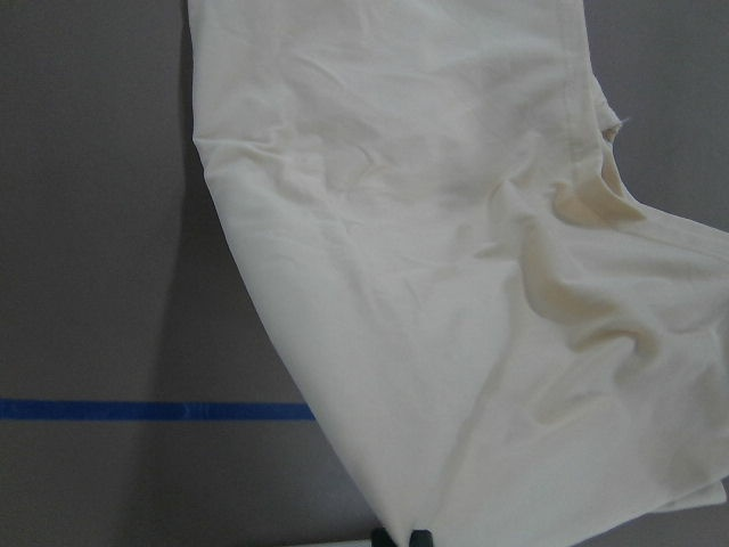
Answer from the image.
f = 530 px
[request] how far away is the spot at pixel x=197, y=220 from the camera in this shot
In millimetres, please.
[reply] 294mm
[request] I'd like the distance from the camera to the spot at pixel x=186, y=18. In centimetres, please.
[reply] 29cm
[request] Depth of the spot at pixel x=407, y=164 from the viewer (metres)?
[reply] 0.32m
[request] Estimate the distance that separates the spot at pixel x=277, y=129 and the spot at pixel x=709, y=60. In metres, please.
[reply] 0.40m
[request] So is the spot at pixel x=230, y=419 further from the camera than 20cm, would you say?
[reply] yes
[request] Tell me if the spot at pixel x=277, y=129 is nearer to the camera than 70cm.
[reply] yes
